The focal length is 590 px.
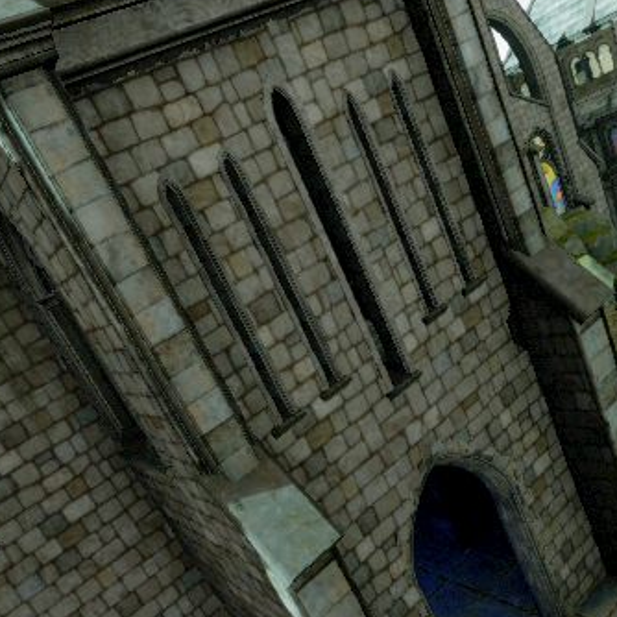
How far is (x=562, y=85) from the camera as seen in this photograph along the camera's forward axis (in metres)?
38.9

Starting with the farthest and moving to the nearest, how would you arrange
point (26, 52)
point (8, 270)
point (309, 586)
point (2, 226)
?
point (8, 270), point (2, 226), point (309, 586), point (26, 52)

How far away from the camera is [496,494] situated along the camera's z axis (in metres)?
10.9

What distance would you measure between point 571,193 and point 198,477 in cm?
3735

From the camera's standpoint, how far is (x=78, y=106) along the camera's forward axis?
23.5 ft

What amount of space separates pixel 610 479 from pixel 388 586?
5.03 metres

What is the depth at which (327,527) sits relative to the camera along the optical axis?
6.99 m

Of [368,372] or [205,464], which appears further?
[368,372]

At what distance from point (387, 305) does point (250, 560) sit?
173 inches

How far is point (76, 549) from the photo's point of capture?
9427mm

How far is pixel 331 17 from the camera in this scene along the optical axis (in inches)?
369

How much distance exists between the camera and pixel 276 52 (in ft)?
28.8

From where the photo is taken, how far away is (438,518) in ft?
49.3

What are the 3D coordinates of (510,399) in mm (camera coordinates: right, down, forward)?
(3664, 1756, 10928)

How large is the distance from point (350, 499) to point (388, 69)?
260 inches

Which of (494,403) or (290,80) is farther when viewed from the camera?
(494,403)

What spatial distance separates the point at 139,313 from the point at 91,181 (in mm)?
1471

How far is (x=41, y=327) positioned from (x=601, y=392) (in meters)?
9.79

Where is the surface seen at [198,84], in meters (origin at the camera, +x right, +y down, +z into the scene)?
(-1.43, -2.74, 8.06)

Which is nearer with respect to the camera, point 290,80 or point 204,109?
point 204,109

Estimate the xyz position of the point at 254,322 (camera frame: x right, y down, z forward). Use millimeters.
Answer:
(-767, 249, 8122)

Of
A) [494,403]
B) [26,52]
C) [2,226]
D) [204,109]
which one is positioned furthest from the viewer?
[494,403]

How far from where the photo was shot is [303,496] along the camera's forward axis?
23.6 feet
